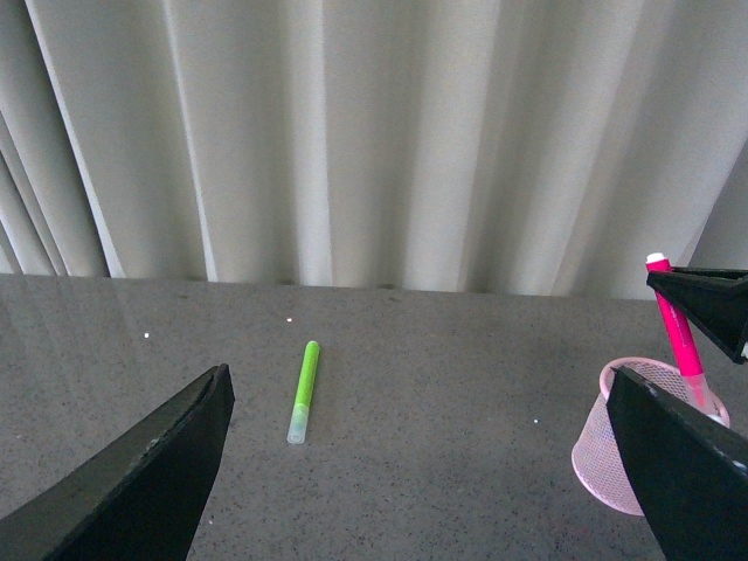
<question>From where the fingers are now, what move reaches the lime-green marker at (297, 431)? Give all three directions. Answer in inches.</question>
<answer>left: 3.1 inches, down: 10.4 inches and forward: 9.1 inches</answer>
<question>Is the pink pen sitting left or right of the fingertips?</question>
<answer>right</answer>
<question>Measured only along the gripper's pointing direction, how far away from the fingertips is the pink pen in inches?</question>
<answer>approximately 7.5 inches</answer>
